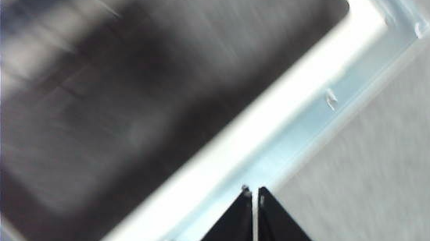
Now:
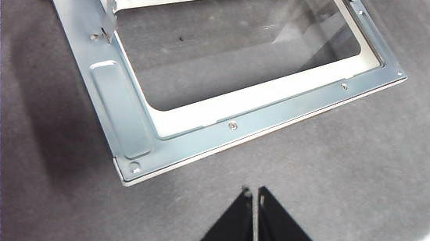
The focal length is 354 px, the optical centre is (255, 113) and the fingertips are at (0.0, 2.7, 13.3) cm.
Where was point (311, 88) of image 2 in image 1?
[279, 129]
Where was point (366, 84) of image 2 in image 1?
[364, 75]
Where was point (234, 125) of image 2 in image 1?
out of view
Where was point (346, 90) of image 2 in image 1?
[335, 105]
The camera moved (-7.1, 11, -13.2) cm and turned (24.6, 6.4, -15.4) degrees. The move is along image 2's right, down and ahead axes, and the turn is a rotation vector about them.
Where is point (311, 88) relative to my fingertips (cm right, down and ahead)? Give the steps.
In image 1: (279, 129)
Lens distortion: small
Corrected for the turn = (279, 129) rotated by (-24.6, -6.4, 15.4) degrees = (212, 294)
Disparity in y = 294 − 88 = 206 px
Pixels from centre = 294 − 113 = 181 px
Depth = (focal length × move down − pixels from centre × move ahead) / disparity = (354 × 11 − 181 × (-13.2)) / 206 = (3894 − (-2389.2)) / 206 = 6283.2 / 206 = 30.5 cm
Right of the camera = (x − centre x) × depth / focal length = (311 − 255) × 30.5 / 354 = 4.8 cm
Down from the camera = (y − centre y) × depth / focal length = (88 − 113) × 30.5 / 354 = -2.2 cm
From the fingertips = (right, down, depth) − fingertips = (4.8, -2.2, 30.5) − (0.0, 2.7, 13.3) = (4.8, -4.9, 17.2) cm
Would closing now pinch that exact spot? no
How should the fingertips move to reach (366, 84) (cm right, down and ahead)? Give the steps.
In image 1: (364, 75)
Lens distortion: small
Corrected for the turn = (364, 75) rotated by (-24.6, -6.4, 15.4) degrees = (313, 255)
Disparity in y = 255 − 84 = 171 px
Pixels from centre = 255 − 113 = 142 px
Depth = (focal length × move down − pixels from centre × move ahead) / disparity = (354 × 11 − 142 × (-13.2)) / 171 = (3894 − (-1874.4)) / 171 = 5768.4 / 171 = 33.7 cm
Right of the camera = (x − centre x) × depth / focal length = (366 − 255) × 33.7 / 354 = 10.6 cm
Down from the camera = (y − centre y) × depth / focal length = (84 − 113) × 33.7 / 354 = -2.8 cm
From the fingertips = (right, down, depth) − fingertips = (10.6, -2.8, 33.7) − (0.0, 2.7, 13.3) = (10.6, -5.5, 20.4) cm
Would closing now pinch that exact spot? no
